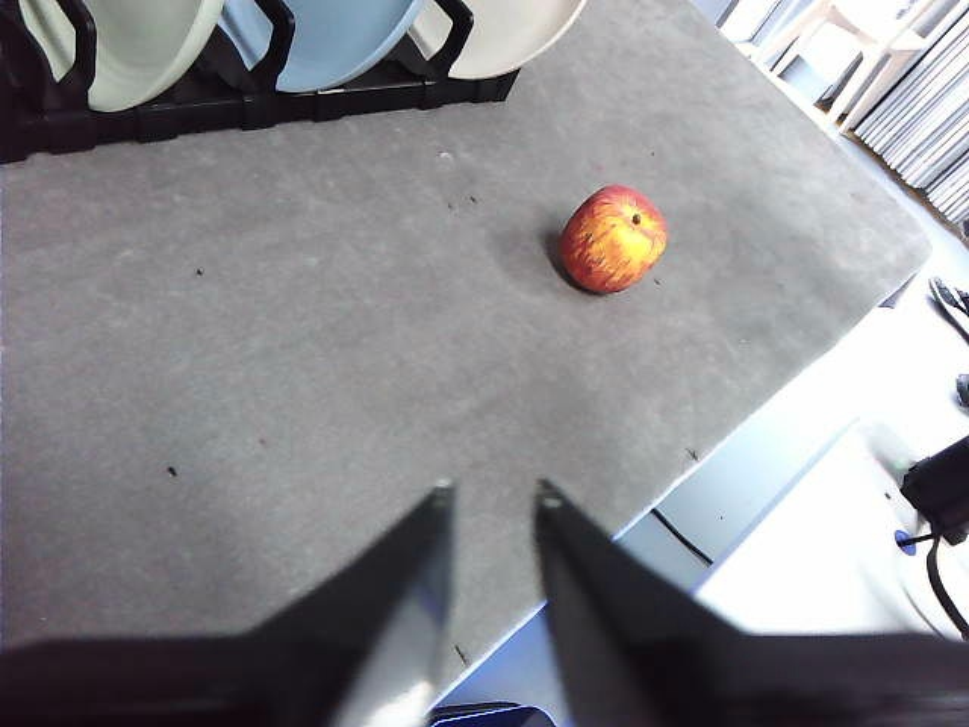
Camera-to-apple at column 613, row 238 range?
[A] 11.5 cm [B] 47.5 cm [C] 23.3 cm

B

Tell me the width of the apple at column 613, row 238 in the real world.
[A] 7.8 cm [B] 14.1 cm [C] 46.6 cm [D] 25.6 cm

A

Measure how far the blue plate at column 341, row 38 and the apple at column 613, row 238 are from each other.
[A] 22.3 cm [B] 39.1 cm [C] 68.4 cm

A

